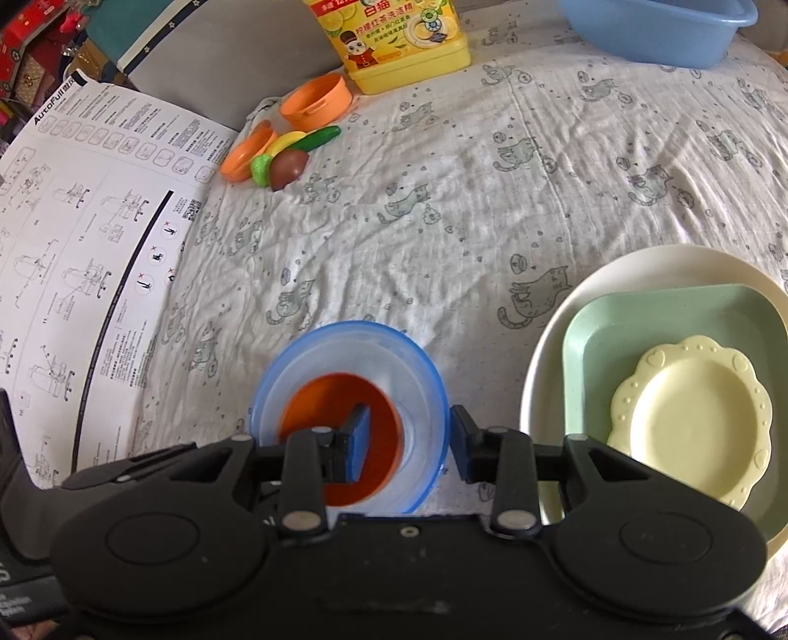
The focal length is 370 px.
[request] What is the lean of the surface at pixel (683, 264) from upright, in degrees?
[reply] 56
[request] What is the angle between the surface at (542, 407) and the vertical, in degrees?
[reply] 81
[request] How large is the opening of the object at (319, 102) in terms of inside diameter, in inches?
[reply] 3.5
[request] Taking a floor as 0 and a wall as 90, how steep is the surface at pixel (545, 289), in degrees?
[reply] 0
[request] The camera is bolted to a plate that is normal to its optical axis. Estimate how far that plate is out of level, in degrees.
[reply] 35
